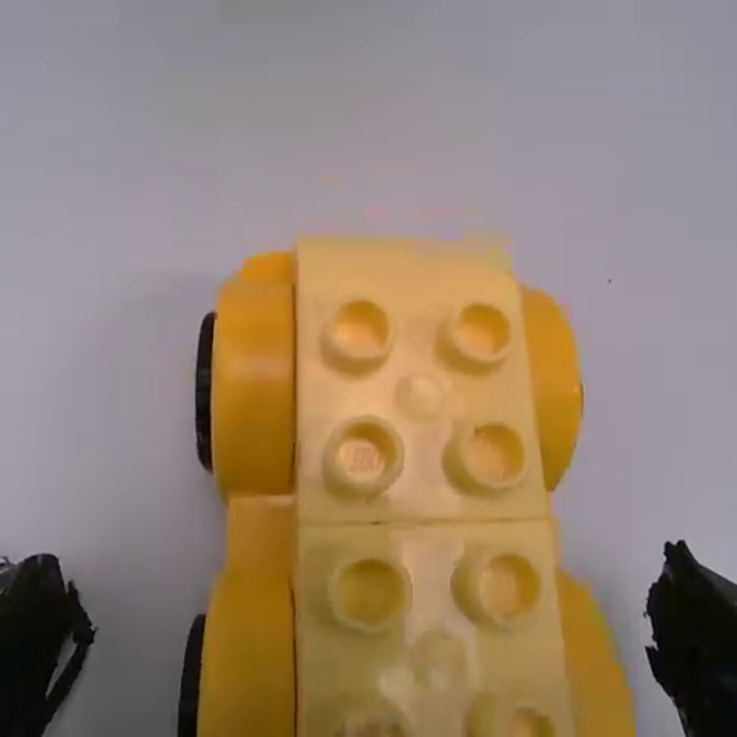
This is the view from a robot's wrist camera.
Query: For the fingertips to meet the yellow brick at x=418, y=410, what sideways, vertical and forward/back shift is required?
Result: It's 8 mm right, 33 mm up and 1 mm back.
